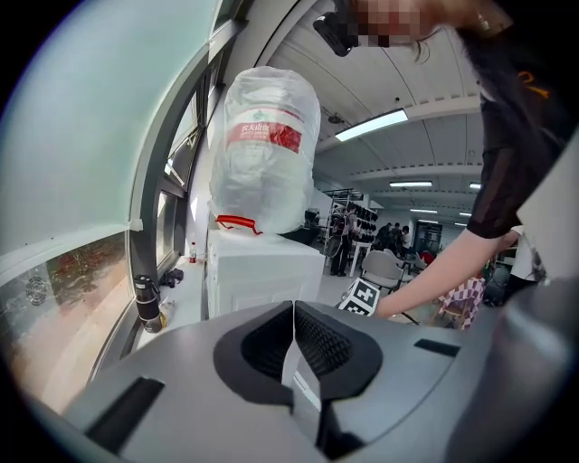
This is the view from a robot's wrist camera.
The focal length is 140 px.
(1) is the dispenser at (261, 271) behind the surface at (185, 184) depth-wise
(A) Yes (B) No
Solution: B
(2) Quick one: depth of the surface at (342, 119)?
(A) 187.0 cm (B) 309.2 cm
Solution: A
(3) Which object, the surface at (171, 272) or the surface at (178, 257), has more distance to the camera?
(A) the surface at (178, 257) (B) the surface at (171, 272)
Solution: A
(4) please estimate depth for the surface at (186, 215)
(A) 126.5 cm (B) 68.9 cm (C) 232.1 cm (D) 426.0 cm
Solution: A
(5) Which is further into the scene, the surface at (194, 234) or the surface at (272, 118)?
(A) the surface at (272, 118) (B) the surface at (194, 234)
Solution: B
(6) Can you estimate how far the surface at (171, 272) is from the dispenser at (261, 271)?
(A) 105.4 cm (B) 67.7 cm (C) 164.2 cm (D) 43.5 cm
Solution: A
